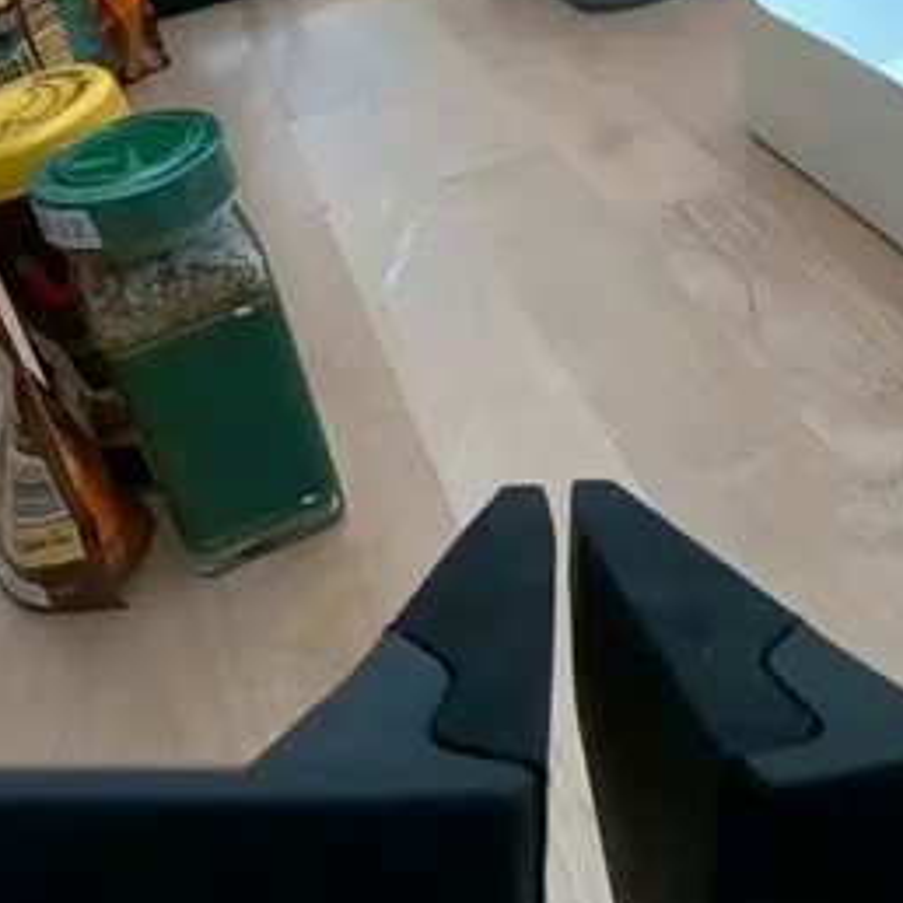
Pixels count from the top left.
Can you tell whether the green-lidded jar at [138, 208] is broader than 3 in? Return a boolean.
False
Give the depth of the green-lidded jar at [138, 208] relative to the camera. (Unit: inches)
9 in.
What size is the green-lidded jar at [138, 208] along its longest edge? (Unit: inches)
4 in.
